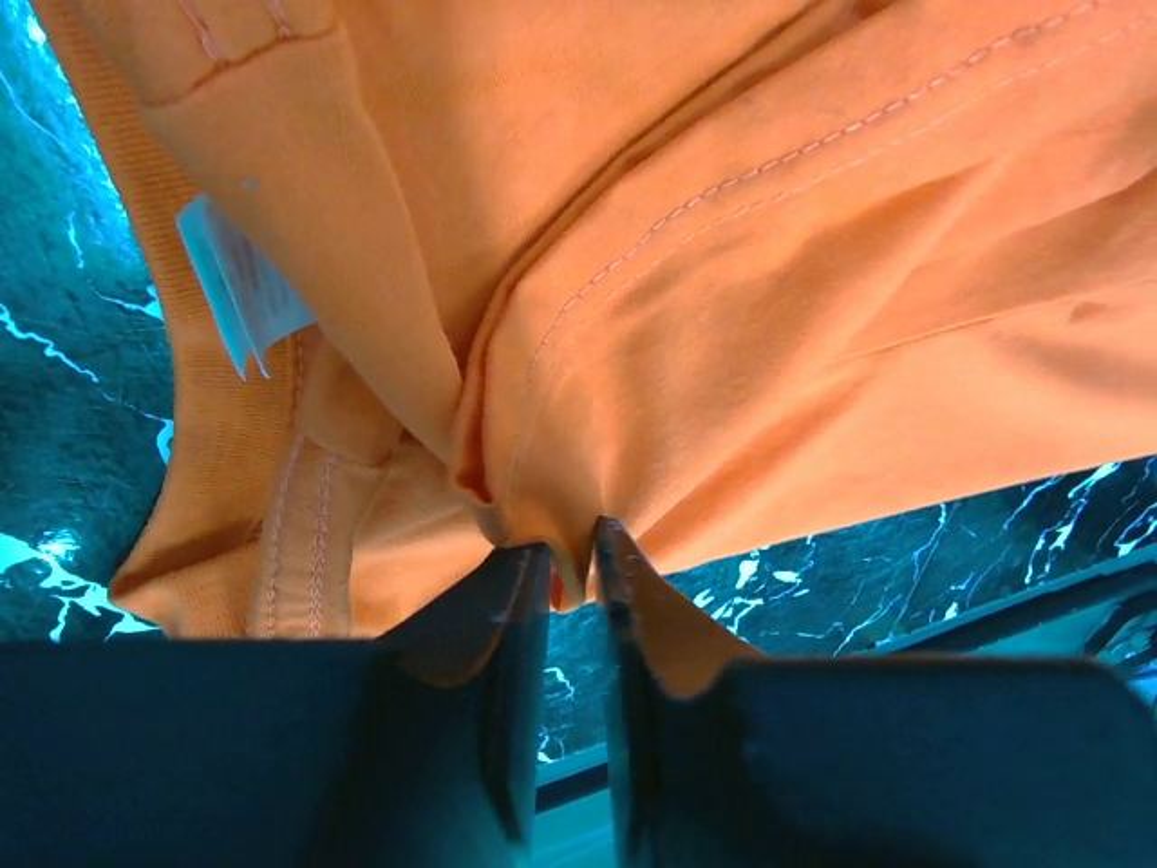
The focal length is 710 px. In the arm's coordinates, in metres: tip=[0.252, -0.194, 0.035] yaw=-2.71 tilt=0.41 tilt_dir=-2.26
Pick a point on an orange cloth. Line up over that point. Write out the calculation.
Orange cloth: pixel (742, 275)
Spot straight below the gripper: (572, 532)
Error right in the image ≈ 0.035 m
Error up in the image ≈ 0.050 m
Image right, in the arm's axes = (cos(yaw), sin(yaw)) = (cos(-2.71), sin(-2.71)) = (-0.908, -0.418)
Image up, in the arm's axes = (-sin(yaw), cos(yaw)) = (0.418, -0.908)
Move = error right · image right + error up · image up = 0.035 · (-0.908, -0.418) + 0.050 · (0.418, -0.908) = (-0.011, -0.060) m
Goal = tip + move = (0.252, -0.194) + (-0.011, -0.060) = (0.241, -0.254) m
Distance to move = √((-0.011)² + (-0.060)²) = 0.061 m
Already lined up (within 0.02 m)? 0.061 ≥ 0.02, so no
